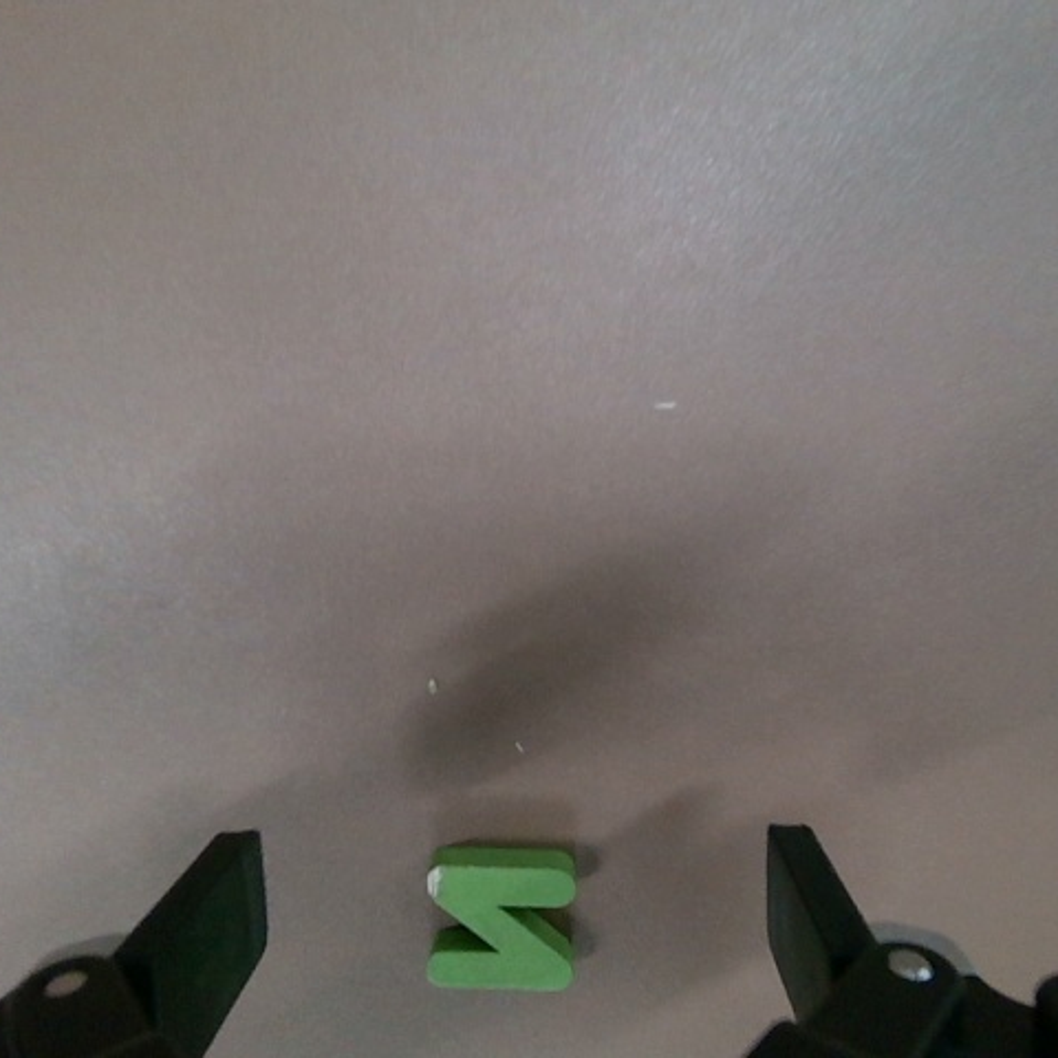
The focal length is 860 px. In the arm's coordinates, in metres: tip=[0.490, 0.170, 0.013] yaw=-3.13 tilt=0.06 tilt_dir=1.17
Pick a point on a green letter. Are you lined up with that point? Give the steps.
Green letter: at (503, 915)
Where the gripper would land: (522, 796)
Error right in the image: about -0.003 m
Error up in the image: about -0.024 m
Image right, in the arm's axes = (cos(yaw), sin(yaw)) = (cos(-3.13), sin(-3.13)) = (-1.000, -0.012)
Image up, in the arm's axes = (-sin(yaw), cos(yaw)) = (0.012, -1.000)
Move = error right * image right + error up * image up = -0.003 * (-1.000, -0.012) + (-0.024) * (0.012, -1.000) = (0.003, 0.024) m
New position = tip + move = (0.490, 0.170) + (0.003, 0.024) = (0.493, 0.194) m
Length of the move = sqrt(0.003^2 + 0.024^2) = 0.024 m
Lined up (within 0.02 m)? 0.024 >= 0.02, so no
